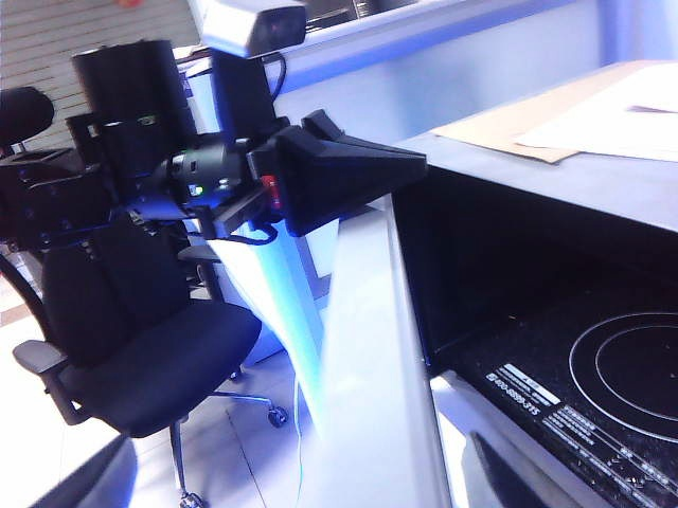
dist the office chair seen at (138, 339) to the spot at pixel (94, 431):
45.5 cm
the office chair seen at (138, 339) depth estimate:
139.5 cm
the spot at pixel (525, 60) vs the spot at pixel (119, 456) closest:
the spot at pixel (119, 456)
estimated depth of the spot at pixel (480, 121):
40.0 cm
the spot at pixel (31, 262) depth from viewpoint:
124.1 cm
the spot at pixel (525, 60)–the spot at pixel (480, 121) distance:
33.8 cm
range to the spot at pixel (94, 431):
159.4 cm
